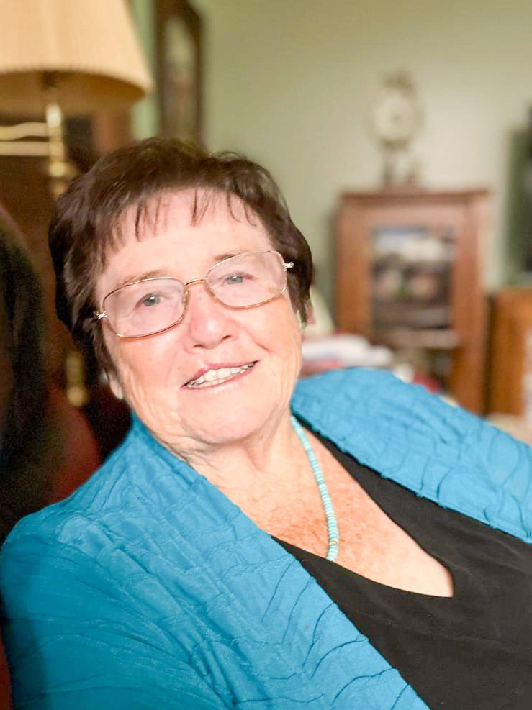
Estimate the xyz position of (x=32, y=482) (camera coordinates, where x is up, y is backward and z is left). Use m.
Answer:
(-0.15, -0.72, 0.27)

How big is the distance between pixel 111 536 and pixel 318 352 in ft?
5.72

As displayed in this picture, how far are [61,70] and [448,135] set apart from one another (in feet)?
10.2

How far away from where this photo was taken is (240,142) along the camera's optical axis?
4.11 m

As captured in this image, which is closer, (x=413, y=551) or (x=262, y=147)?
(x=413, y=551)

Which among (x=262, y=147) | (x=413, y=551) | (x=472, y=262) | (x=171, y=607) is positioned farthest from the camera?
(x=262, y=147)

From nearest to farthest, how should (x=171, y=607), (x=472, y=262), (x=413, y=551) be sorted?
(x=171, y=607) < (x=413, y=551) < (x=472, y=262)

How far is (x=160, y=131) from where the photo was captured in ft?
9.34

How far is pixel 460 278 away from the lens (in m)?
3.44

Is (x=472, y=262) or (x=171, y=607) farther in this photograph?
(x=472, y=262)

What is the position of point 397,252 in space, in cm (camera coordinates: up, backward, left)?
(58, -350, -74)

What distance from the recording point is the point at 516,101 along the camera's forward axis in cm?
377

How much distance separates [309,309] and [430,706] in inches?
22.8

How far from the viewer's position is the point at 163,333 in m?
0.82

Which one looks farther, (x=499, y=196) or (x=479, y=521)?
(x=499, y=196)

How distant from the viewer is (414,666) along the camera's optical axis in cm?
73

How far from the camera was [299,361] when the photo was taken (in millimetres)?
922

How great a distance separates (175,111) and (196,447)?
263 cm

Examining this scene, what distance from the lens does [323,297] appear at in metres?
4.07

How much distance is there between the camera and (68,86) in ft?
4.82

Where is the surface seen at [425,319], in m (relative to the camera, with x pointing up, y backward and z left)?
(0.20, -3.56, -0.92)

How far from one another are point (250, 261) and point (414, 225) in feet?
9.13

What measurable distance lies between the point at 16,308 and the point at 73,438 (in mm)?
208
